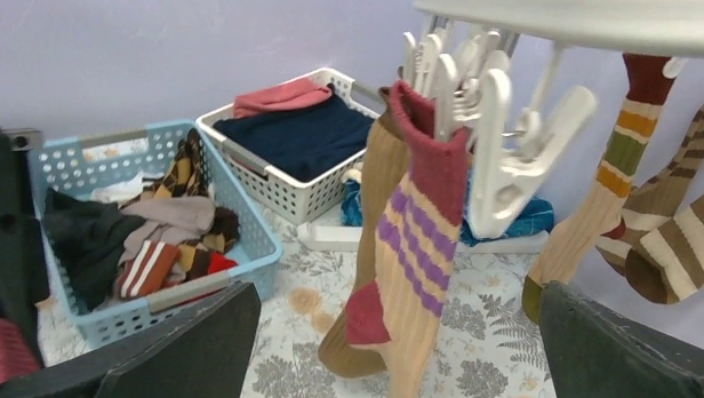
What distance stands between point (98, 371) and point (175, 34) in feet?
2.55

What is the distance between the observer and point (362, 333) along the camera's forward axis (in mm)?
349

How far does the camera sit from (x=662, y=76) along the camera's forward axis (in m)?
0.39

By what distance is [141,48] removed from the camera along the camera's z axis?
775mm

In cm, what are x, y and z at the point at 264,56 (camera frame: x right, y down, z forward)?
(-14.2, -23.4, 84.9)

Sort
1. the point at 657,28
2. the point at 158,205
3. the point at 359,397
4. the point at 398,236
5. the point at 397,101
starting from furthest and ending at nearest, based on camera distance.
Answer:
the point at 158,205, the point at 359,397, the point at 398,236, the point at 397,101, the point at 657,28

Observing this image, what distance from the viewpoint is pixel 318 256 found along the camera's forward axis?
0.66 meters

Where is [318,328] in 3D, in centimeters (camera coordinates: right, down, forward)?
(-3.9, 15.2, 57.7)

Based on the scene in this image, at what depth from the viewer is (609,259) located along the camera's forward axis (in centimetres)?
59.7

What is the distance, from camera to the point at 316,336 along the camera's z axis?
0.57 metres

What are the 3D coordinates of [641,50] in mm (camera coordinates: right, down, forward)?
(56, -29, 93)

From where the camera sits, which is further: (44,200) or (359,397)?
(44,200)

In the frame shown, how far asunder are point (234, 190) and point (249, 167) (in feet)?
0.24

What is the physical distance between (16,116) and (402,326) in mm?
730

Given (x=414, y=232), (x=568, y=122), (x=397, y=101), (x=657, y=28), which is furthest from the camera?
(x=414, y=232)

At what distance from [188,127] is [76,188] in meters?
0.16

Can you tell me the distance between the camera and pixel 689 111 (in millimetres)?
525

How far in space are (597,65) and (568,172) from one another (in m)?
0.15

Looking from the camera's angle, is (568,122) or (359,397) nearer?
(568,122)

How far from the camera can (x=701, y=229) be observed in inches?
19.07

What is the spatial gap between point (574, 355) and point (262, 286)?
48.6 cm

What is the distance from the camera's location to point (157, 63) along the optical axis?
797 mm

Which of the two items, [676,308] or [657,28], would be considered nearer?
[657,28]
